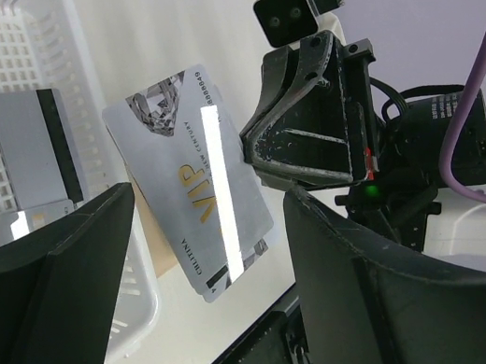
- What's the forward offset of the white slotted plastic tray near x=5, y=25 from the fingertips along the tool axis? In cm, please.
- 15.6 cm
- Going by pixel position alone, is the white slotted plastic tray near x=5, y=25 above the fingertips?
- Yes
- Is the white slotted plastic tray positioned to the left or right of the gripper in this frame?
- Left
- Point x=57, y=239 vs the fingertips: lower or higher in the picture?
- Lower
